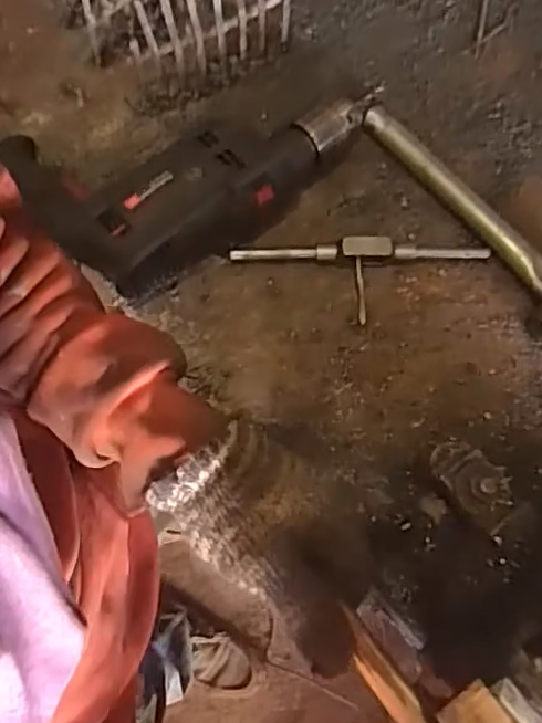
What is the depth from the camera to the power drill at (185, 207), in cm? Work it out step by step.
Opposite edges: (0, 150), (375, 102)
Physical size across the line of sight ≈ 31.5 cm
Size in pixels = √((375 − 0)² + (150 − 102)²) = 378 px
Focal length ≈ 650 px
Distance = focal length × physical size / size in pixels = 650 × 31.5 / 378 = 54.2 cm
